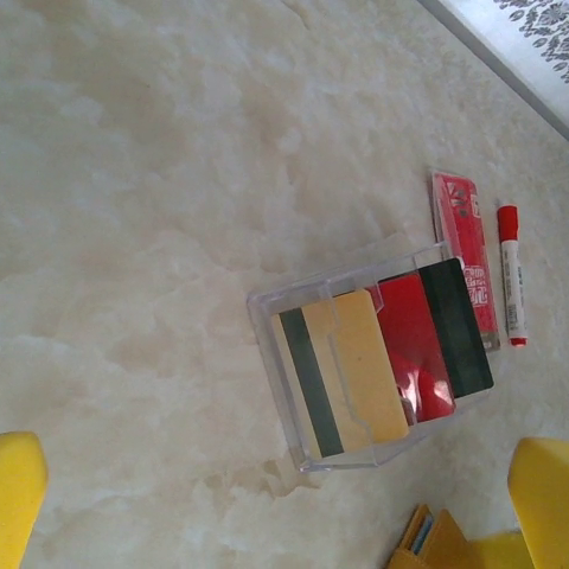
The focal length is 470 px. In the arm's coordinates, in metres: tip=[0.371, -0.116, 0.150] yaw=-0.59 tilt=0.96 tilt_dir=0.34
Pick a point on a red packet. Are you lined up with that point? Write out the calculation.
Red packet: at (459, 225)
Going straight down, the gripper lands at: (63, 432)
Gap right in the image ≈ 0.310 m
Gap up in the image ≈ 0.170 m
Image right, in the arm's axes = (cos(yaw), sin(yaw)) = (cos(-0.59), sin(-0.59)) = (0.831, -0.556)
Image up, in the arm's axes = (-sin(yaw), cos(yaw)) = (0.556, 0.831)
Move = gap right * image right + gap up * image up = 0.310 * (0.831, -0.556) + 0.170 * (0.556, 0.831) = (0.352, -0.031) m
Target = tip + move = (0.371, -0.116) + (0.352, -0.031) = (0.723, -0.147) m
Length of the move = sqrt(0.352^2 + (-0.031)^2) = 0.353 m
Lined up (within 0.02 m)? 0.353 >= 0.02, so no
